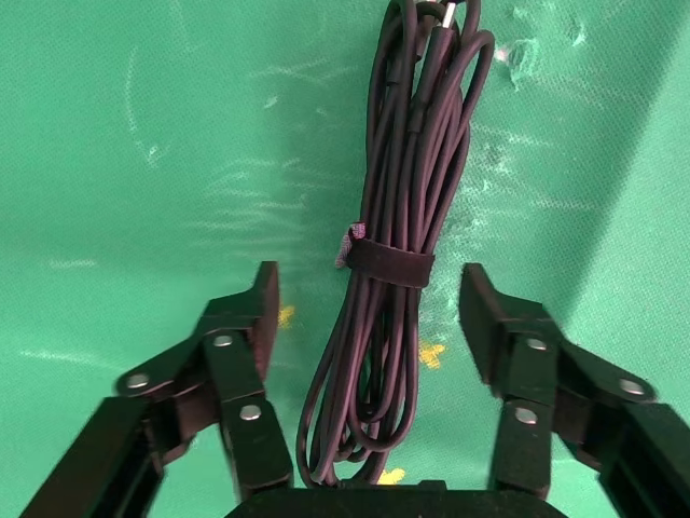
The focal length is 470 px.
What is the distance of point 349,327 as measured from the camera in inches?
6.62

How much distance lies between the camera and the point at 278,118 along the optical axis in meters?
0.176

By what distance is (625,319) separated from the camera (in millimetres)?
190

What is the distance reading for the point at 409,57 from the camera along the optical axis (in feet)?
0.498

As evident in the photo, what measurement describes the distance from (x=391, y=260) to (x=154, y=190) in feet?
0.317

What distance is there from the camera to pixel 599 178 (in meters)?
0.178

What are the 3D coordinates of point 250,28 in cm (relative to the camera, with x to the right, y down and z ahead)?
(-3.4, -8.3, 16.9)

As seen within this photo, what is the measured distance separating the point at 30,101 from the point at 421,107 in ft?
0.477

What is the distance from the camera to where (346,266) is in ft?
0.562

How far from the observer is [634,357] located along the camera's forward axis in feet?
0.634

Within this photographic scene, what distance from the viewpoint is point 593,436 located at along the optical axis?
0.351 feet

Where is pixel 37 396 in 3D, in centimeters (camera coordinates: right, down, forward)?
(-13.4, 6.0, 20.2)

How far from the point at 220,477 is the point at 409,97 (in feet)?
0.588

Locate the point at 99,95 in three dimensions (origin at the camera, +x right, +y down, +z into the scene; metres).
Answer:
(-0.092, -0.061, 0.175)

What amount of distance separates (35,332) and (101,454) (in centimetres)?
14.2

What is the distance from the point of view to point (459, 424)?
20.2 centimetres

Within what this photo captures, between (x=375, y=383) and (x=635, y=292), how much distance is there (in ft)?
0.366

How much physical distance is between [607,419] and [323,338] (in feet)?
0.374
